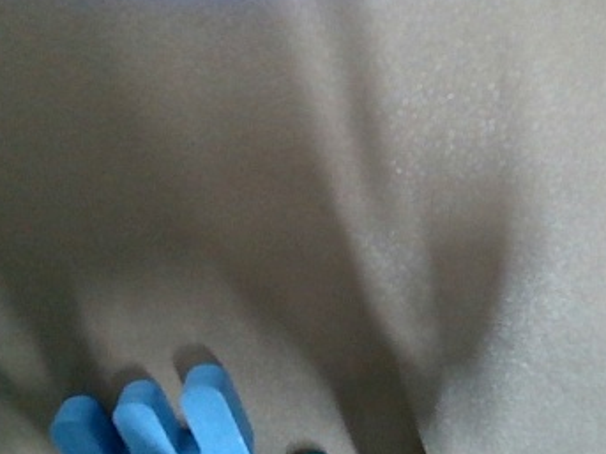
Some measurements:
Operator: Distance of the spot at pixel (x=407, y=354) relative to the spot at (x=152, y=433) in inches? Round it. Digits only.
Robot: 2
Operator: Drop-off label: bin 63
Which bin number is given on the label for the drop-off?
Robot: Bin 63
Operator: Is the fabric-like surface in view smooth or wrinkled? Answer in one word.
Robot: Wrinkled
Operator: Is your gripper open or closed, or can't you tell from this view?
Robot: Can't tell from this view
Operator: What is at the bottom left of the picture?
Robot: There are blue, finger-like prongs that look like part of a gripper.
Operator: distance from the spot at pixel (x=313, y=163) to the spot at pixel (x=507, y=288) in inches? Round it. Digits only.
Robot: 2
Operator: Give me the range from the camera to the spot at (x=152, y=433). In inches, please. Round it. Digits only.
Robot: 5
